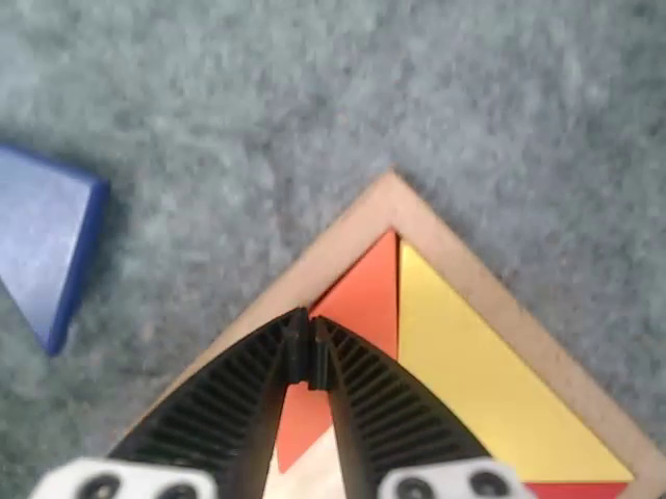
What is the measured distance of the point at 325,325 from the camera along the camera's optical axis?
0.375 ft

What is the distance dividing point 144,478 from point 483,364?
86 mm

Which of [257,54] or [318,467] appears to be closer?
[257,54]

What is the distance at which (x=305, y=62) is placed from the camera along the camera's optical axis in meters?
0.111

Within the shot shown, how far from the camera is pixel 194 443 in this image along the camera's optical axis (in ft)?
0.269

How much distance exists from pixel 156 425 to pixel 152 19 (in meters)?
0.088

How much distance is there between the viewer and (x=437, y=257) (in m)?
0.118

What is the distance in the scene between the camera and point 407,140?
11.5cm

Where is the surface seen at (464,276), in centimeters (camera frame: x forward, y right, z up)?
(11.9, 3.4, -0.8)

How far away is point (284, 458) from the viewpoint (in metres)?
0.136

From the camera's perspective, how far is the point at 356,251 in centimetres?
11.7

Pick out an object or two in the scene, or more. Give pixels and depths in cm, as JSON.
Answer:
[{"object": "orange triangle", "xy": [365, 291], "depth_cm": 11.9}, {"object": "yellow triangle", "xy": [479, 385], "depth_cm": 12.5}]

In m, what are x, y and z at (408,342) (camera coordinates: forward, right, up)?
(0.123, 0.021, -0.026)

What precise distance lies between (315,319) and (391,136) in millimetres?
49

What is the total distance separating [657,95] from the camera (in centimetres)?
11.2

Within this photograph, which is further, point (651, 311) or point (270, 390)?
point (651, 311)

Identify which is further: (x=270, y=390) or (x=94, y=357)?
(x=94, y=357)

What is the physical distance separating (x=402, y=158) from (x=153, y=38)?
2.55 inches
